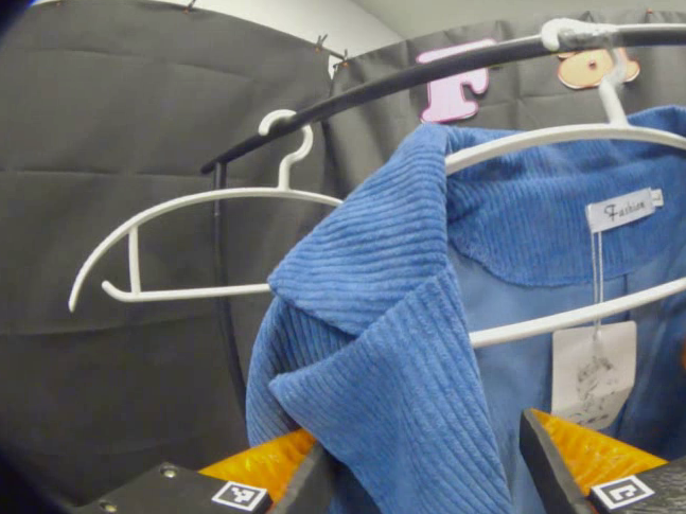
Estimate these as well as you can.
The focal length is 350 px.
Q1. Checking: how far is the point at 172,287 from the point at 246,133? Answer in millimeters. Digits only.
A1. 565

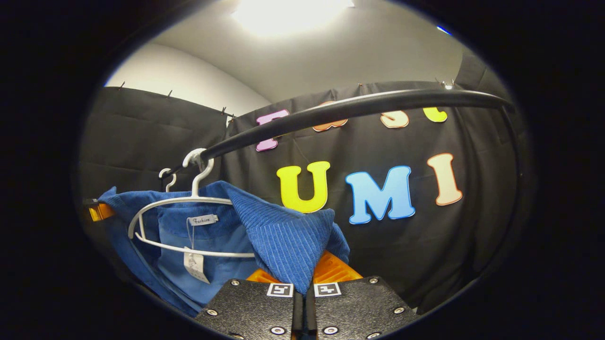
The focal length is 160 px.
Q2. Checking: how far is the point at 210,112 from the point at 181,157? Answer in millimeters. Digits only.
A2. 561

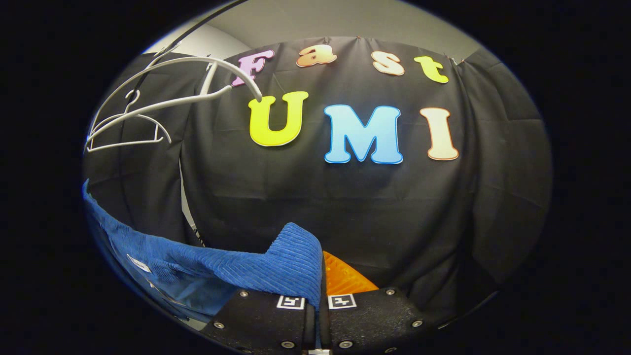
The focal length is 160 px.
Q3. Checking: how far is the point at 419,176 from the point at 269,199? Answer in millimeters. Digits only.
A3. 668

